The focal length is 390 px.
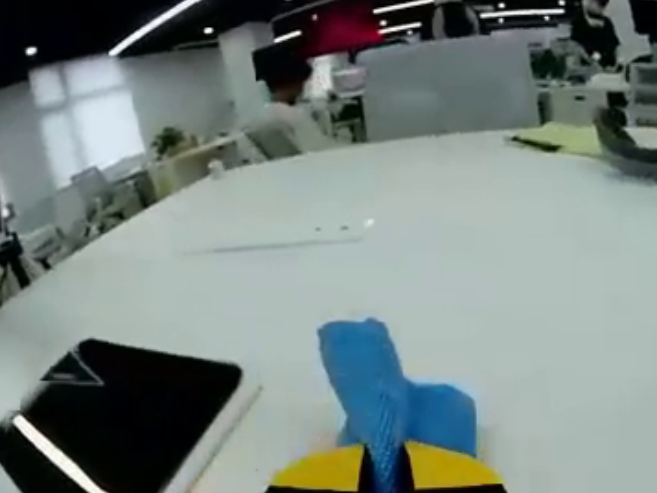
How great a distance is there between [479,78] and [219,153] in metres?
3.278

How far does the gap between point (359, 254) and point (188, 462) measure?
0.244 m

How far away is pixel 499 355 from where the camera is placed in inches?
7.67

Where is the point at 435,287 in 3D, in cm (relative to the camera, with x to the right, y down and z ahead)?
(7.9, 3.1, 27.8)

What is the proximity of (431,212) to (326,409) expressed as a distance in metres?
0.289

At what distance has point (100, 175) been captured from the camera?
3.476 meters

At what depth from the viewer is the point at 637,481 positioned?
9.6 centimetres

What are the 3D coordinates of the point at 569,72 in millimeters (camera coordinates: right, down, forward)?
(1865, -1435, 2411)

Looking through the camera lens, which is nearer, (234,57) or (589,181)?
(589,181)

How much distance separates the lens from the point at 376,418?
10.7 centimetres

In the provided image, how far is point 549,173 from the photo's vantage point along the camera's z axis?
0.463 m

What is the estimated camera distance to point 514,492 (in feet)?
0.389

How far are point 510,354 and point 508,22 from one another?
21.116ft

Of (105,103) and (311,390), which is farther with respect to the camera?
(105,103)

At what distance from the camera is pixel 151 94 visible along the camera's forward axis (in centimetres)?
465.1

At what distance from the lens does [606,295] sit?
0.688 ft

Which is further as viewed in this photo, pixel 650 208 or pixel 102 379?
pixel 650 208

